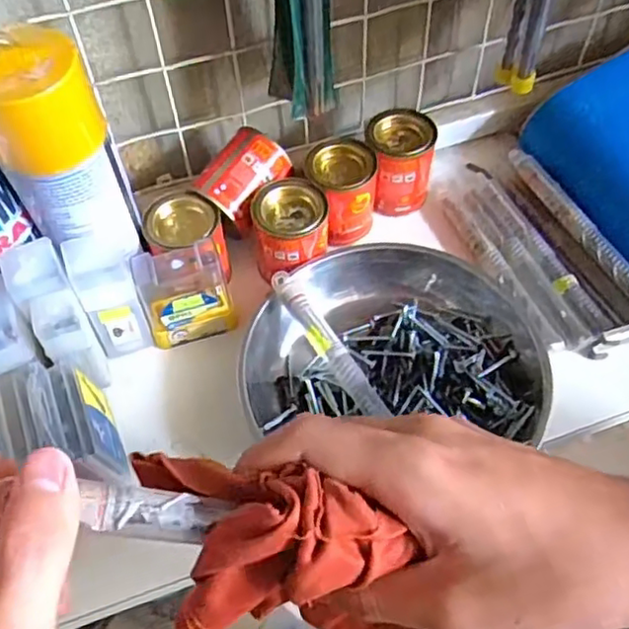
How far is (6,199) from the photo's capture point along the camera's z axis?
0.392 metres

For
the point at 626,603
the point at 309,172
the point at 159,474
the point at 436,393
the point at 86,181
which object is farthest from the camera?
the point at 309,172

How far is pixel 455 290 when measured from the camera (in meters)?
0.483

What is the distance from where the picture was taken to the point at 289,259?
1.545 ft

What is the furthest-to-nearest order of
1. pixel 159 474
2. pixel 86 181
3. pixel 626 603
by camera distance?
pixel 86 181
pixel 159 474
pixel 626 603

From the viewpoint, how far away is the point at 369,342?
470 mm

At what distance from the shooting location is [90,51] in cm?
44.9

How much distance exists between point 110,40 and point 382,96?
0.239m

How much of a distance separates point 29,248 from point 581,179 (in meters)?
0.423

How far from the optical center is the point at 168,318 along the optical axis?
0.450 metres

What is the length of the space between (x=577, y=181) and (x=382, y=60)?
0.626ft

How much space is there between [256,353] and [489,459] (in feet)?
0.818

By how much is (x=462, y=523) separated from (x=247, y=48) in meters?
0.402

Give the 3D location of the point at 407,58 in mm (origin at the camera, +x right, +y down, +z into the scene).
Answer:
(78, -216, 548)

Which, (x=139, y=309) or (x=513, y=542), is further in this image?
(x=139, y=309)

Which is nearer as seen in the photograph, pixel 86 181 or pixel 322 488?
pixel 322 488

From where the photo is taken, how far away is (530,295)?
48.4cm

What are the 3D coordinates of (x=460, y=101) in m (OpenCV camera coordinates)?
(0.133, -0.194, 0.593)

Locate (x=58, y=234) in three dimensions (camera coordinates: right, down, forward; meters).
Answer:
(-0.164, -0.051, 0.408)

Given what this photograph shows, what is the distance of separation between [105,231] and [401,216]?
9.86 inches

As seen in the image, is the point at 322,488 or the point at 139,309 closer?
the point at 322,488

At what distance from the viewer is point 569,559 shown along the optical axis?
207 millimetres

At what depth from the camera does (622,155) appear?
51.9cm
